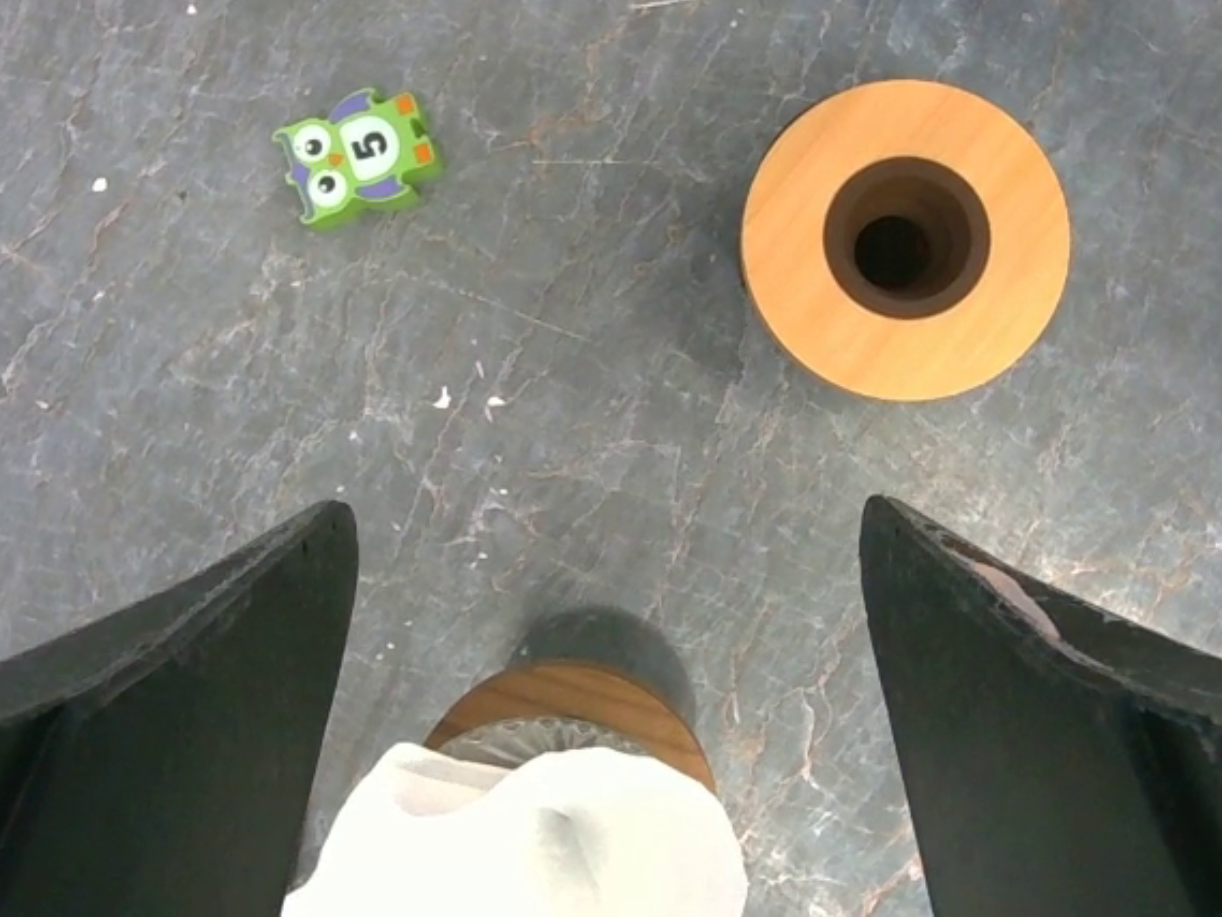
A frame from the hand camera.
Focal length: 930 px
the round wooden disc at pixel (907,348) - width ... 11.9 centimeters
